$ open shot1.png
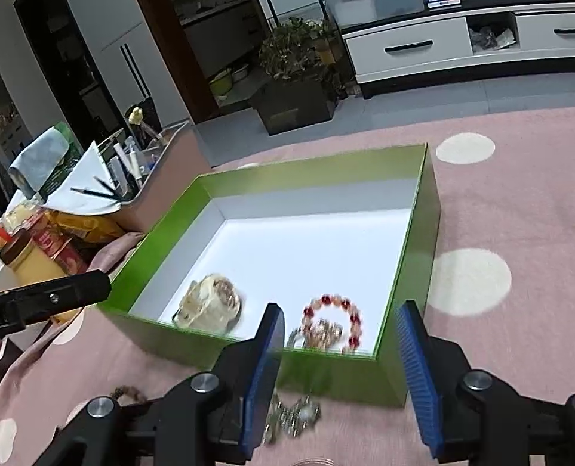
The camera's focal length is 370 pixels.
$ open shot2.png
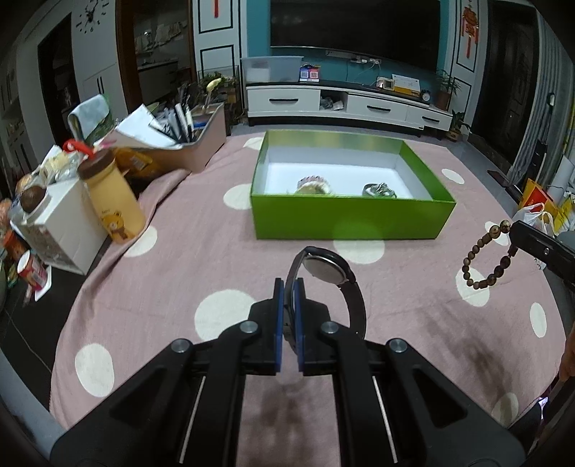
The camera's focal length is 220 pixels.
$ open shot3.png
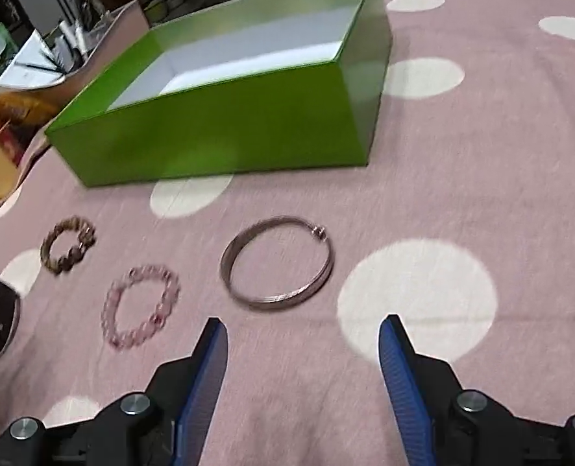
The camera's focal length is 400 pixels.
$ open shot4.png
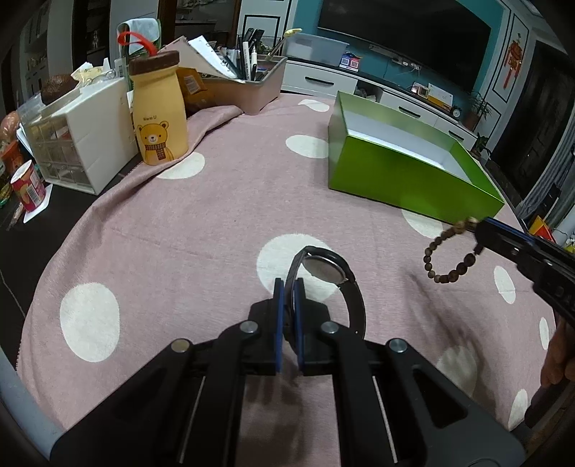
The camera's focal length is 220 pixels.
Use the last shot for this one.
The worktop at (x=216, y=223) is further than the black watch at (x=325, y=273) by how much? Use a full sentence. The depth gap between the black watch at (x=325, y=273) and the farther worktop at (x=216, y=223) is 5.9 cm.
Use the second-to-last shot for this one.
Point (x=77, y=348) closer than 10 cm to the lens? No.
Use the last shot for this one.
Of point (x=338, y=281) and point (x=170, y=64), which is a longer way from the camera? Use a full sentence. When point (x=338, y=281) and point (x=170, y=64) are compared by camera distance, the farther is point (x=170, y=64).
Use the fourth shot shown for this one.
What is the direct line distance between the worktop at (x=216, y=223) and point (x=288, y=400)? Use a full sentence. Taking depth into account, the worktop at (x=216, y=223) and point (x=288, y=400) are 16.1 cm apart.
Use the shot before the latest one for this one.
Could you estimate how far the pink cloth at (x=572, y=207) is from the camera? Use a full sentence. From the lens, the pink cloth at (x=572, y=207) is about 17.1 cm away.
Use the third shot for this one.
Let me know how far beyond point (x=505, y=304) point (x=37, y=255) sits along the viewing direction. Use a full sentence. Compared with point (x=505, y=304), point (x=37, y=255) is farther from the lens by 15.7 cm.
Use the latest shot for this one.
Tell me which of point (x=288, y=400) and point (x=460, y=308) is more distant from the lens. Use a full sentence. In terms of distance to the camera, between point (x=288, y=400) and point (x=460, y=308) the larger belongs to point (x=460, y=308).
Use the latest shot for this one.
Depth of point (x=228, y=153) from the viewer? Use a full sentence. Looking through the camera, point (x=228, y=153) is about 27.4 cm away.
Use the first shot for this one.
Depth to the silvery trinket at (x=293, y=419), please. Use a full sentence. Looking through the camera, the silvery trinket at (x=293, y=419) is about 23.3 cm away.
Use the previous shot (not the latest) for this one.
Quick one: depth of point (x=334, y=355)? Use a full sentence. The z-distance from the camera to point (x=334, y=355) is 16.9 cm.
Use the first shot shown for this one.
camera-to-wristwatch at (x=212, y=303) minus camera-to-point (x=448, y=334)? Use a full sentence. With point (x=448, y=334) set to zero depth, the wristwatch at (x=212, y=303) sits at 7.5 cm.
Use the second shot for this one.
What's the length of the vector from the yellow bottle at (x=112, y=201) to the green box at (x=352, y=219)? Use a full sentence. The distance from the yellow bottle at (x=112, y=201) to the green box at (x=352, y=219) is 32.9 cm.
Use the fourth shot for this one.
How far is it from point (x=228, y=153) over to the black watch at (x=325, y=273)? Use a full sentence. The vector from point (x=228, y=153) to the black watch at (x=325, y=273) has a length of 21.2 cm.
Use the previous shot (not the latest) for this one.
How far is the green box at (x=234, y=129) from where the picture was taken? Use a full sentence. From where the picture was taken, the green box at (x=234, y=129) is about 24.6 cm away.
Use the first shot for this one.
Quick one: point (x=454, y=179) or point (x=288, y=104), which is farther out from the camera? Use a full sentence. Of the pair point (x=288, y=104) and point (x=454, y=179), the one farther out is point (x=288, y=104).
